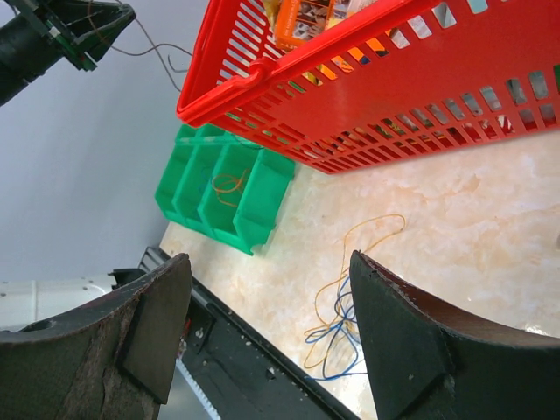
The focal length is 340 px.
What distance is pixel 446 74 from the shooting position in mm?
262

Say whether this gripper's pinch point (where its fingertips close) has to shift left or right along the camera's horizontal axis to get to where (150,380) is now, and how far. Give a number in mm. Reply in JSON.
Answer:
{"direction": "left", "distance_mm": 33}

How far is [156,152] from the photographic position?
2.855ft

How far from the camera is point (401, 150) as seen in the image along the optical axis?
392 millimetres

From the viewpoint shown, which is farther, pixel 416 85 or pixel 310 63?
pixel 416 85

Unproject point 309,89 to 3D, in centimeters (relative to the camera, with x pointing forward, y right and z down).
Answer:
(30.3, 2.6, -10.9)

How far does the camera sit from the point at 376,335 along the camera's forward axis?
10.9 centimetres

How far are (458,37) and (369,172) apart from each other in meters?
0.25

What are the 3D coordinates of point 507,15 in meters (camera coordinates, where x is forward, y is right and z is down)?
(0.205, 0.137, -0.120)

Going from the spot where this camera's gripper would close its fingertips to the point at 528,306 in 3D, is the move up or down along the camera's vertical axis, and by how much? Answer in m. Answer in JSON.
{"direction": "down", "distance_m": 0.061}

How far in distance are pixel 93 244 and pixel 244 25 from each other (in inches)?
25.35

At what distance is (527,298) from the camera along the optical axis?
0.968 ft

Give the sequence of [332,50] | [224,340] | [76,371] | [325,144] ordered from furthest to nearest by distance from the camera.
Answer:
1. [224,340]
2. [325,144]
3. [332,50]
4. [76,371]

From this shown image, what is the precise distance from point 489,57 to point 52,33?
1.409ft

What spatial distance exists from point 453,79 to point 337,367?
0.32 metres

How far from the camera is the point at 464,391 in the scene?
0.06m

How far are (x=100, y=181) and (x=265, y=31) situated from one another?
55.9 cm

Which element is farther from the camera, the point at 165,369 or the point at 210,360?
the point at 210,360

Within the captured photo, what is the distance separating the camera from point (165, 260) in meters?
0.82

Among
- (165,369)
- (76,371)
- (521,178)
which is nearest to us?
(76,371)

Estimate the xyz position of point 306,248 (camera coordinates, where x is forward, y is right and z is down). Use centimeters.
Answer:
(50.2, 3.9, 5.2)

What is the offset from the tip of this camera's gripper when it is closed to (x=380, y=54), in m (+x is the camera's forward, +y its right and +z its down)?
(0.109, 0.080, -0.140)

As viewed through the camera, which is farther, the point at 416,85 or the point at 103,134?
the point at 103,134

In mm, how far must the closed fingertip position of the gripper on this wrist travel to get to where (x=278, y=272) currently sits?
385

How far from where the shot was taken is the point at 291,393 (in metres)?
0.43

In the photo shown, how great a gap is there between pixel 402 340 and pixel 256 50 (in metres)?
0.46

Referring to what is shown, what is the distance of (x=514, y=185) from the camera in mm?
333
